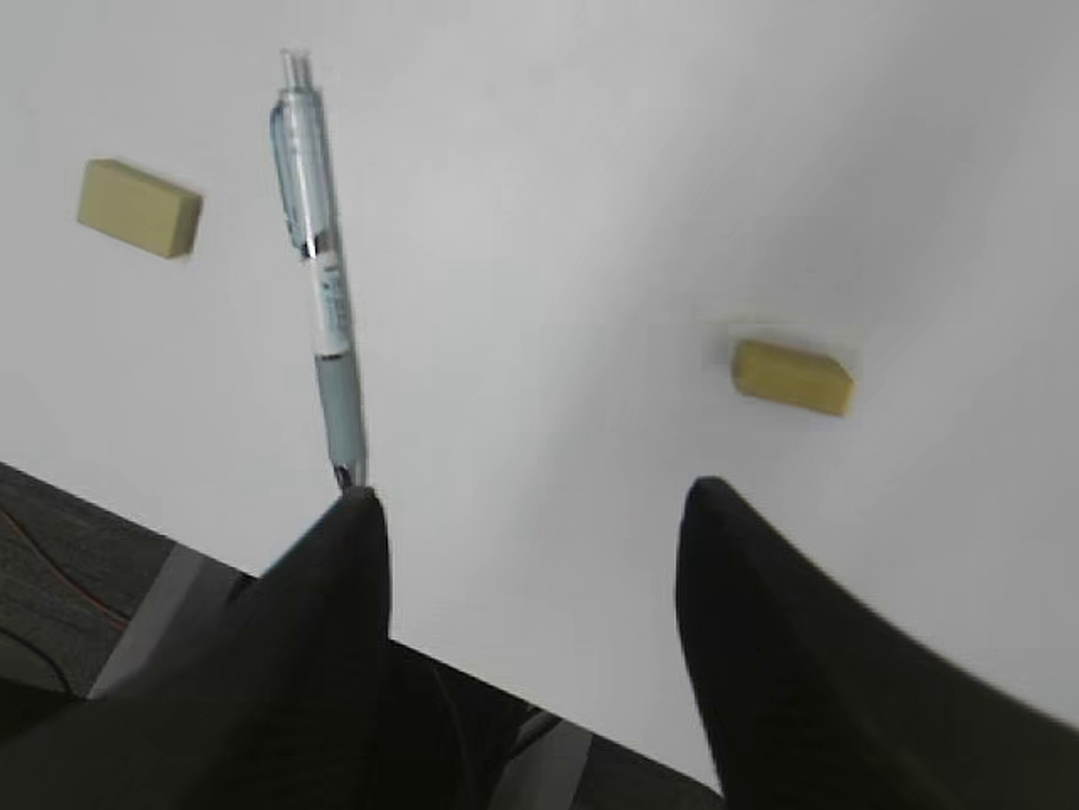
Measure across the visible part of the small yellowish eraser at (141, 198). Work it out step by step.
Actual size ≈ 2.1 cm
Opposite edges: (125, 239), (151, 176)
Size in pixels = √((151 - 125)² + (239 - 176)²) = 68 px
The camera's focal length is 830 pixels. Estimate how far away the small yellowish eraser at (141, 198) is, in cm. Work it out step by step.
Depth = focal length × actual size / size in pixels = 830 × 2.1 / 68 = 25.6 cm
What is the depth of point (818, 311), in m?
0.25
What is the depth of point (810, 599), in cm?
8.6
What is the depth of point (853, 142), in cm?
23.2
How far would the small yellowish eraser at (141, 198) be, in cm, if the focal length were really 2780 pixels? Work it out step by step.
Depth = focal length × actual size / size in pixels = 2780 × 2.1 / 68 = 85.9 cm
